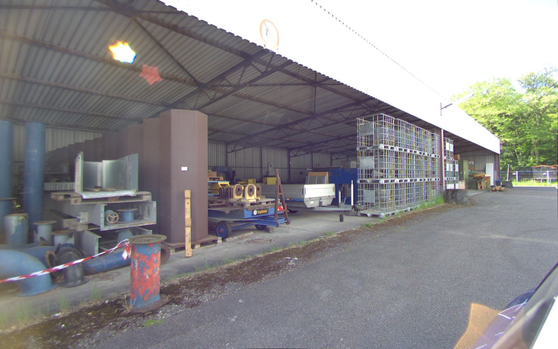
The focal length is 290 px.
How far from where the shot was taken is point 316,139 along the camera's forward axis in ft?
83.5

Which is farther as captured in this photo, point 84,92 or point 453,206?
point 453,206

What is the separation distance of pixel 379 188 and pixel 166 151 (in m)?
8.17

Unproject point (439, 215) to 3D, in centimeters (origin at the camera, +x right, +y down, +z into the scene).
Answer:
(603, 156, 1061)

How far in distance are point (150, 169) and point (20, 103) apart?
377 inches

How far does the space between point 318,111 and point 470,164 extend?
72.2 ft

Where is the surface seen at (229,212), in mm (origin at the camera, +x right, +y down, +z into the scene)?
(-989, 845, 6168)

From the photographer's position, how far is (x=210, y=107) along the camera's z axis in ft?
47.4

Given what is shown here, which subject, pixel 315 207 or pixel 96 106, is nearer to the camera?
pixel 315 207

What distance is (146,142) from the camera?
21.1 ft

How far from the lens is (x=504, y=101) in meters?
44.8

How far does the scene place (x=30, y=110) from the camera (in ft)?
41.9

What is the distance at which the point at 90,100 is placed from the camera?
1230cm

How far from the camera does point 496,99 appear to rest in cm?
4314

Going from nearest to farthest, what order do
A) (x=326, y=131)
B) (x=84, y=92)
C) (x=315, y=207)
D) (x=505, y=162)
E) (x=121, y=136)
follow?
(x=121, y=136) → (x=315, y=207) → (x=84, y=92) → (x=326, y=131) → (x=505, y=162)

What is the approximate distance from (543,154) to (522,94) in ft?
42.4

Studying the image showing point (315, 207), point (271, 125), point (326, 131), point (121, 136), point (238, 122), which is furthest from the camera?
point (326, 131)

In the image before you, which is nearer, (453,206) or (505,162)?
(453,206)

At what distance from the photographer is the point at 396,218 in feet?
31.7

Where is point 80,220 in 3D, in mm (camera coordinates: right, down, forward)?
(-3433, 833, 5097)

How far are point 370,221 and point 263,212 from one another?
3780 mm

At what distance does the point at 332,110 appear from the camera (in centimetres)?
1600

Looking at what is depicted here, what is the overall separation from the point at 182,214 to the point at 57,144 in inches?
529
